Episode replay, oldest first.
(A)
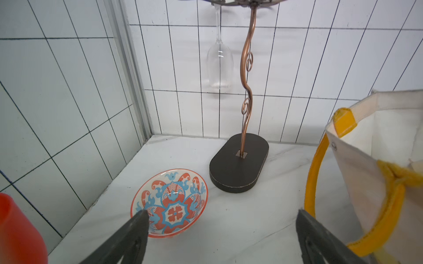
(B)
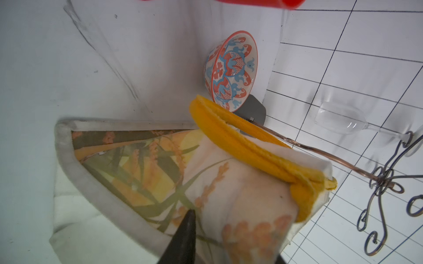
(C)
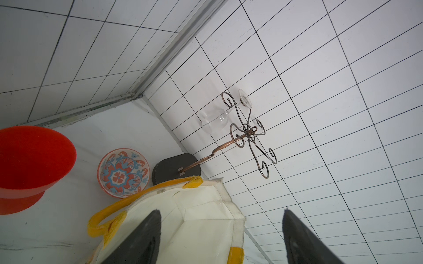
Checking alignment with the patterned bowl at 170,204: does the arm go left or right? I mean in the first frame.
Hmm, left.

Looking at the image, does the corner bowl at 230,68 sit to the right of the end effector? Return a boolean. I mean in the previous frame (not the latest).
true

